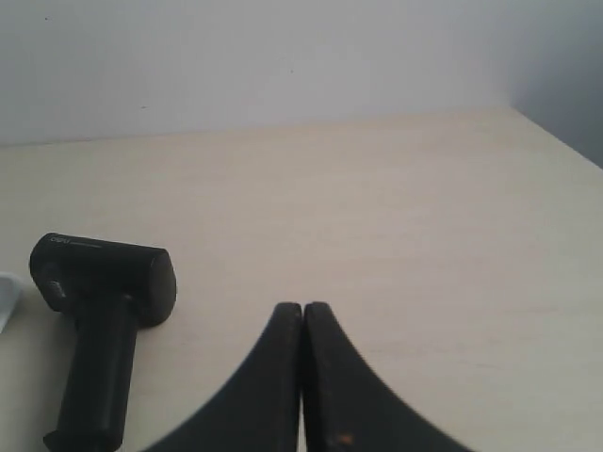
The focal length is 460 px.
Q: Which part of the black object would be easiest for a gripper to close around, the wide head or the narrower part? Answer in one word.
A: Narrower
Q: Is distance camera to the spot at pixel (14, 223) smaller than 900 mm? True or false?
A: true
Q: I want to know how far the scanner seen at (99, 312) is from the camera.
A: About 326 mm.
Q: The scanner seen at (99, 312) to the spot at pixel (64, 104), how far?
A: ~427 mm
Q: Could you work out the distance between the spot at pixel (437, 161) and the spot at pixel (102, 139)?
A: Estimated: 473 mm.
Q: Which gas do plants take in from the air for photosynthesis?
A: Carbon dioxide
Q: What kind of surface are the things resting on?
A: They are on a smooth, light beige tabletop.
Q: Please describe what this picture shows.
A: A black object with a thick rounded head and a narrower handle lies on a pale tabletop, with part of a whitish item at the left edge and a dark gripper at the bottom.
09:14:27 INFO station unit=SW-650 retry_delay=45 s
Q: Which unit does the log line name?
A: SW-650
